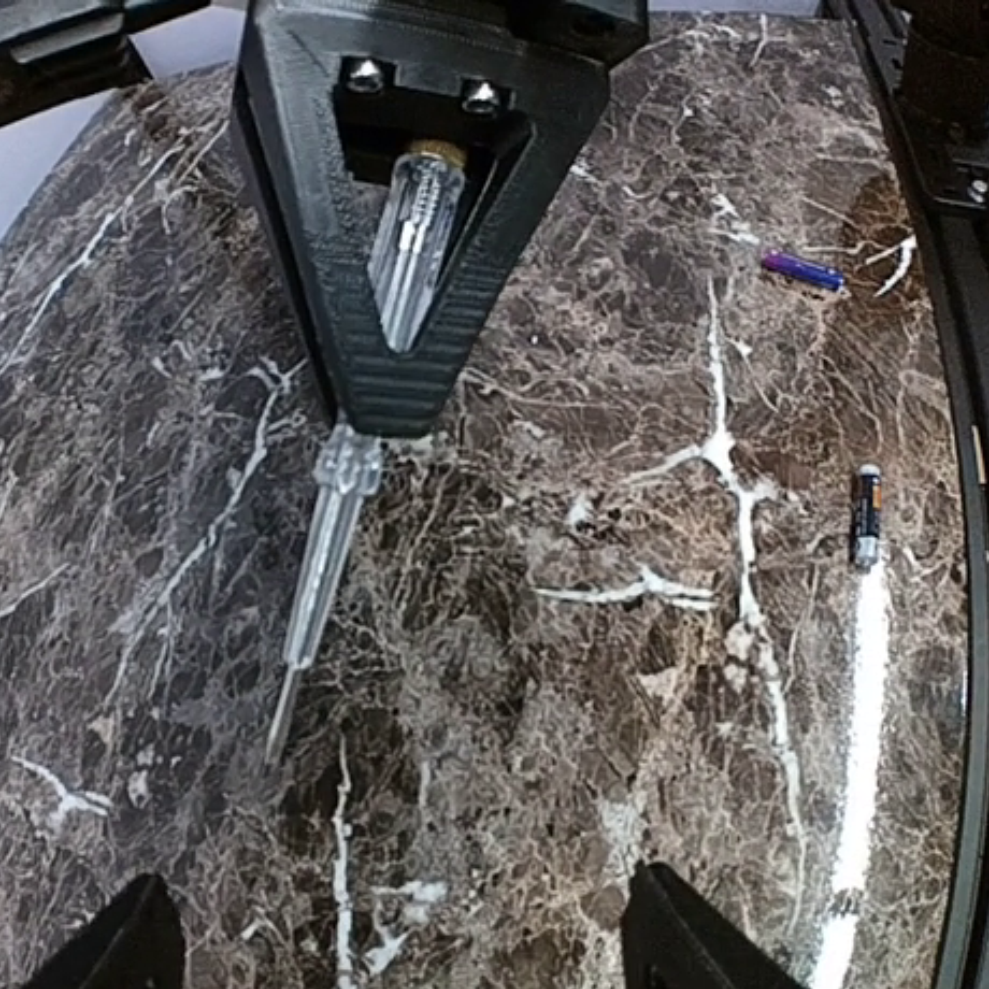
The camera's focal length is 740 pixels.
The distance separating the dark battery at pixel (865, 538) from the fingertips is twenty-five centimetres.
To be level with the blue-purple battery at pixel (783, 263), the gripper must still advance twenty-eight centimetres.
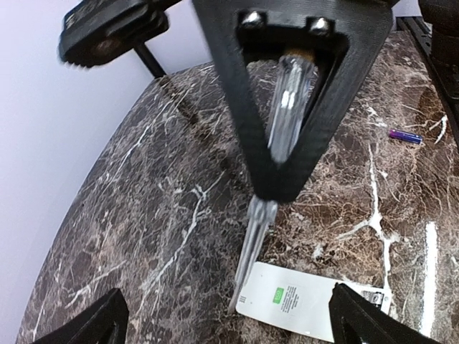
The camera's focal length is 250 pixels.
The distance separating the blue-purple battery at pixel (412, 137) from the fingertips is twenty-seven centimetres.
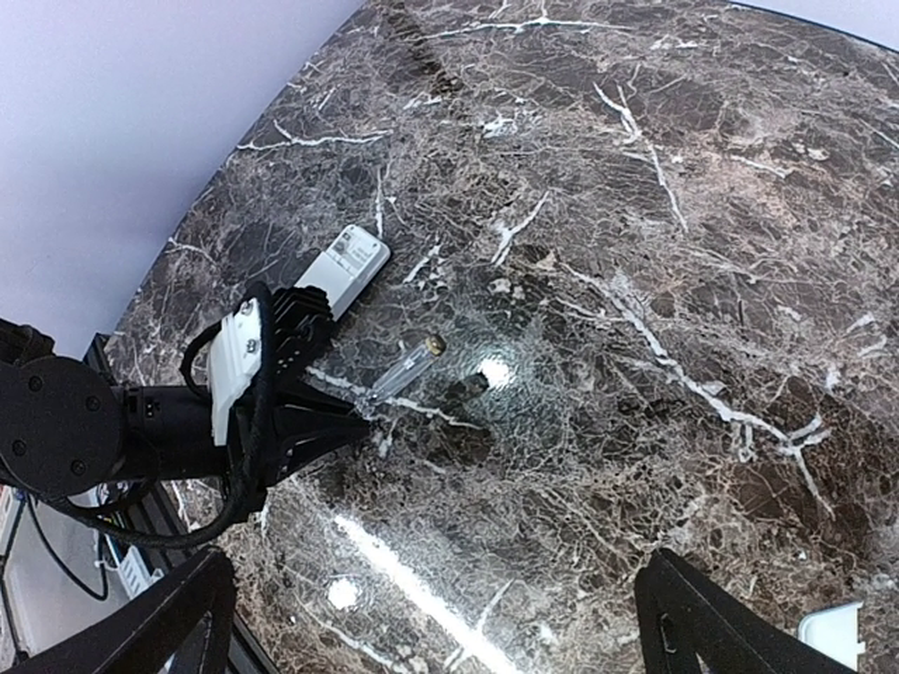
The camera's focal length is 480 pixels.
The distance separating the white remote control at pixel (357, 253) from the fingertips is thirty-two centimetres.
